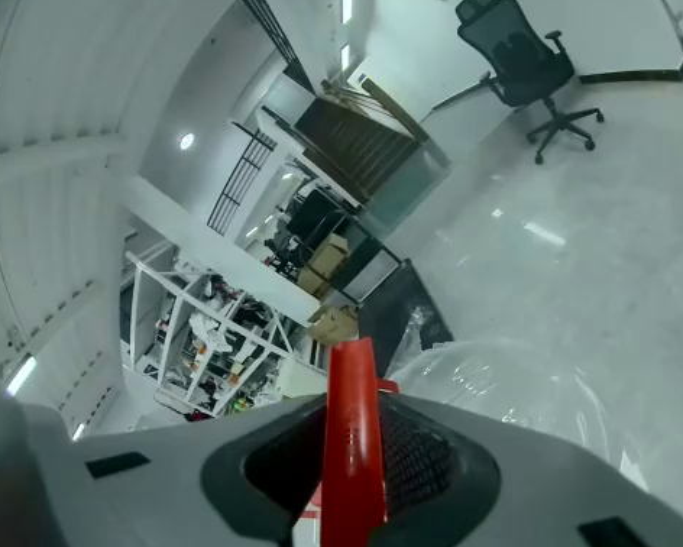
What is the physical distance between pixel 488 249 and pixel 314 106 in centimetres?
692.4

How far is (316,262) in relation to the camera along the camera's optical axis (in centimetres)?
230.0

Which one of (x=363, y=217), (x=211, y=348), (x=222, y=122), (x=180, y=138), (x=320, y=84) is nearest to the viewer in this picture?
(x=211, y=348)

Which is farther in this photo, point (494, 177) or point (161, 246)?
point (161, 246)

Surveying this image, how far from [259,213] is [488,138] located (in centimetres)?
824.9

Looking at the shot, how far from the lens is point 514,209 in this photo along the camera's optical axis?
1176 millimetres

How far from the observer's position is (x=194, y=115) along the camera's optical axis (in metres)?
4.878

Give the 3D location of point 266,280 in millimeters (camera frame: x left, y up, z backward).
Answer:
(735, -60, -2128)

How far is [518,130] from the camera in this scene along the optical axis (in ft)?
4.427

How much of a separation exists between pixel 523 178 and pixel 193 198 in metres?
9.239

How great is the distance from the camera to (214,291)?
7.110ft

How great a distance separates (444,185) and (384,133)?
2.673 m

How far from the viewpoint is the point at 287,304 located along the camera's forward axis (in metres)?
2.154

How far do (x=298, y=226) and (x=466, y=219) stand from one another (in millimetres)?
2474

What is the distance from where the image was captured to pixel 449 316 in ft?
3.871

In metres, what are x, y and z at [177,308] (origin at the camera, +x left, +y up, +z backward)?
(1.371, -0.277, -1.607)

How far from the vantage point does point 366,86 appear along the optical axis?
2685 millimetres

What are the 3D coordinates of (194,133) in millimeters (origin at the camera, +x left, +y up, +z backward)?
(4464, 4219, -5455)

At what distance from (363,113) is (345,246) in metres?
3.647

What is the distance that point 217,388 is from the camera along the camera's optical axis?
2.792 m

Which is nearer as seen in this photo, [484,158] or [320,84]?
[484,158]

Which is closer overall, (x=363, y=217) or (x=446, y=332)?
(x=446, y=332)

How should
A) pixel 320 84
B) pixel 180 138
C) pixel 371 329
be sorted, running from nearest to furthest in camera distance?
pixel 371 329 < pixel 320 84 < pixel 180 138
